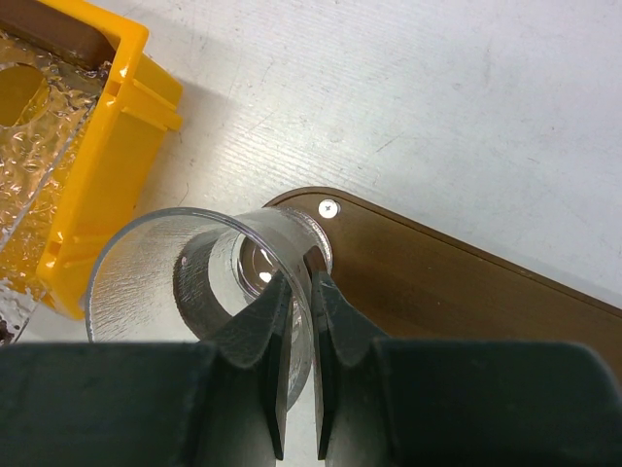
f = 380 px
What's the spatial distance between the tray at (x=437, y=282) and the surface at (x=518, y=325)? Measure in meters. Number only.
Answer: 0.053
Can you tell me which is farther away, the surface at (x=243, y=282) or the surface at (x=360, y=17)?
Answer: surface at (x=360, y=17)
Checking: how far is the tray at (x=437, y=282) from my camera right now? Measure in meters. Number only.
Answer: 0.229
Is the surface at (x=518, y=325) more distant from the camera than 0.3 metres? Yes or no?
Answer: No.
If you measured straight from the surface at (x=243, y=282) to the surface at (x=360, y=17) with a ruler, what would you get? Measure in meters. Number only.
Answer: 0.192
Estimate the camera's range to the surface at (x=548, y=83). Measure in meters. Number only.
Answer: 0.246
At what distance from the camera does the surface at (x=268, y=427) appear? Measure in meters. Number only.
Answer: 0.065
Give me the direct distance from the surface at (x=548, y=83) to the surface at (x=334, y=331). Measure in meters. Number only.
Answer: 0.249
